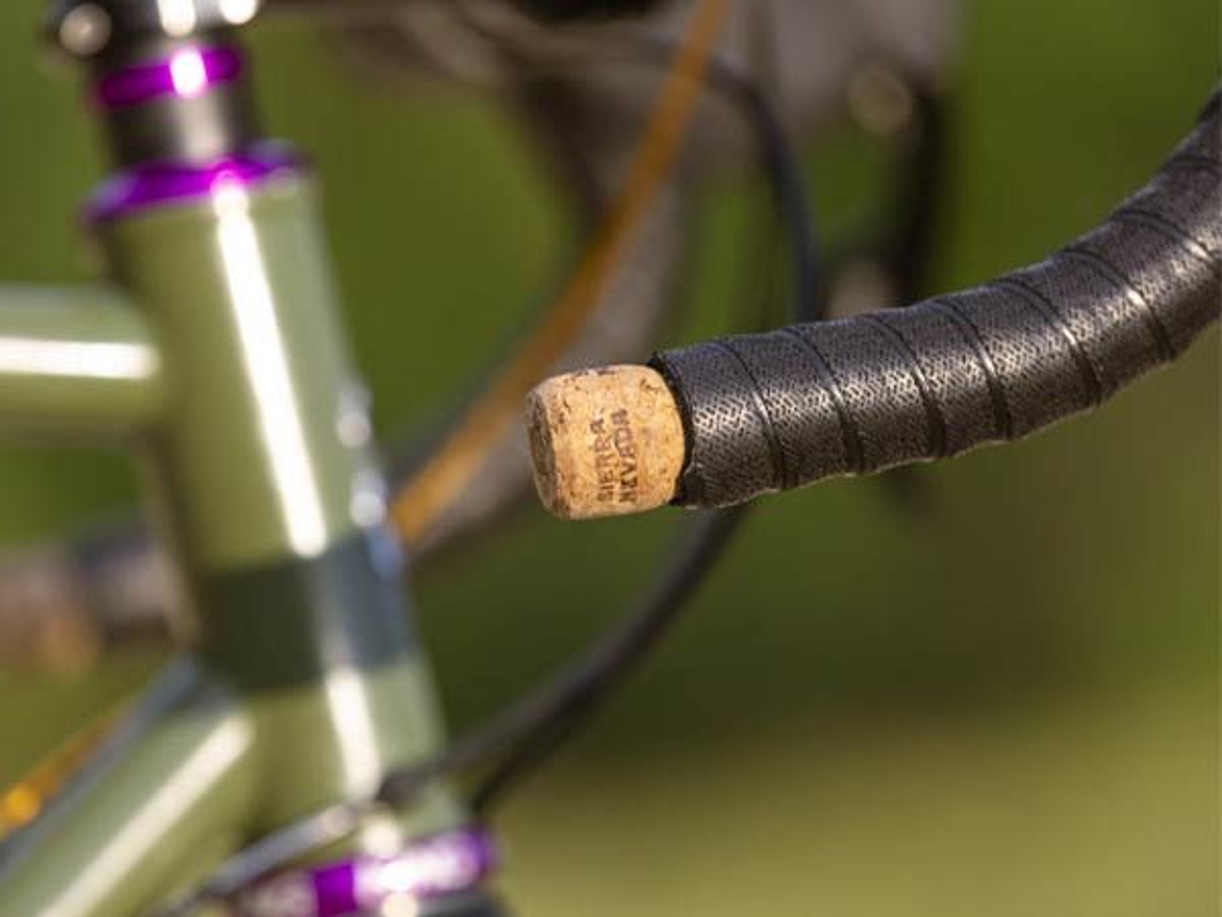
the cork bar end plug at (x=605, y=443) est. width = 27mm
